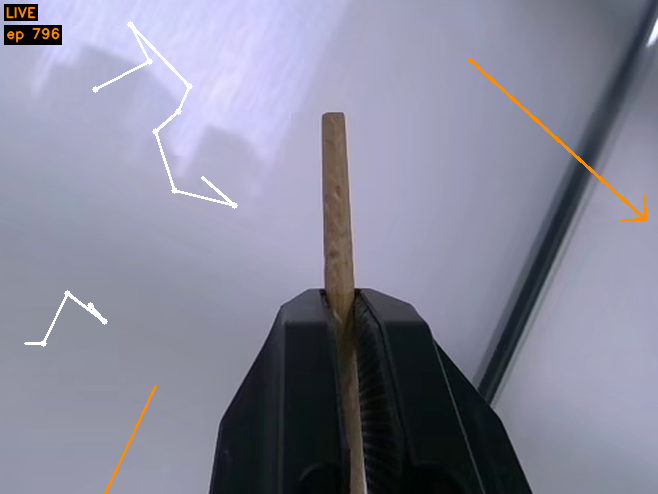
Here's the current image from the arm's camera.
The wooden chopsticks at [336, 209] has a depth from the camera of 106 mm.
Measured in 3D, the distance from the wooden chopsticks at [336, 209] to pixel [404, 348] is 39 mm.
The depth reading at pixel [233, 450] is 63 mm.
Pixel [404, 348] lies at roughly 75 mm from the camera.
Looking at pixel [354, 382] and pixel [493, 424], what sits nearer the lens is pixel [493, 424].
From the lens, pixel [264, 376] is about 72 mm away.
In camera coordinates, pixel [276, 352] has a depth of 74 mm.
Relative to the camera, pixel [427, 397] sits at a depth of 69 mm.
